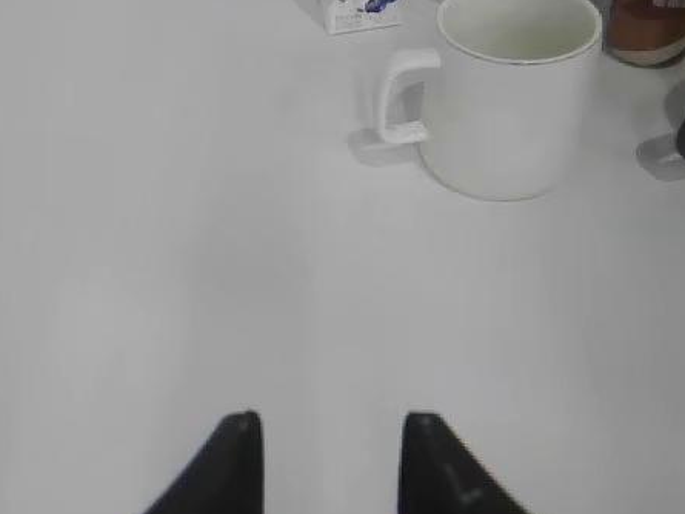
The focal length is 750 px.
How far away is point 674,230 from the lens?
0.398 meters

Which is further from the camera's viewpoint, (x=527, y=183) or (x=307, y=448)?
(x=527, y=183)

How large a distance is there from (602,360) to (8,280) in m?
0.291

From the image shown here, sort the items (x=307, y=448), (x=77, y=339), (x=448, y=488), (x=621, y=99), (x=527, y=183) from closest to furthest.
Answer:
(x=448, y=488) < (x=307, y=448) < (x=77, y=339) < (x=527, y=183) < (x=621, y=99)

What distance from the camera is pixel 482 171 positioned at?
40.8 centimetres

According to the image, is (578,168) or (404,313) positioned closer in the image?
(404,313)

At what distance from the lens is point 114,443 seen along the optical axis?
31.8 centimetres

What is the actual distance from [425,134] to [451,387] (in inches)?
6.33

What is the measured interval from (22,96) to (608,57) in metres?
0.384

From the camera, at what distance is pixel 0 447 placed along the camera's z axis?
318mm

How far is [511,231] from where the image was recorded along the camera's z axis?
399 millimetres

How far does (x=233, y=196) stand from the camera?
16.60 inches

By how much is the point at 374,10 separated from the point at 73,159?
0.749 feet

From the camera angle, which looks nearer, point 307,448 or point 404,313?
point 307,448

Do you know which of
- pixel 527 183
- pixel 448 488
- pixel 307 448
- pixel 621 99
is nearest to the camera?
pixel 448 488

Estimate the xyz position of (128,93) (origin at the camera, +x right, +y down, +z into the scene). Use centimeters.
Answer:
(-14.0, -10.7, 49.1)

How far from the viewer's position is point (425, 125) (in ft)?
1.414

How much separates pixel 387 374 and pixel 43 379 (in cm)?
15.6

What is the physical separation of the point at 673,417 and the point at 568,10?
21.4 cm

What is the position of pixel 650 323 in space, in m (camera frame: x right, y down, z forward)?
(0.142, 0.031, 0.357)

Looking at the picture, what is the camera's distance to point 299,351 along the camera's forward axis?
1.145ft

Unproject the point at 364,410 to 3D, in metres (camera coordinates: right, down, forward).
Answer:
(0.009, 0.066, 0.327)

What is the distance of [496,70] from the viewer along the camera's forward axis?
0.369 m
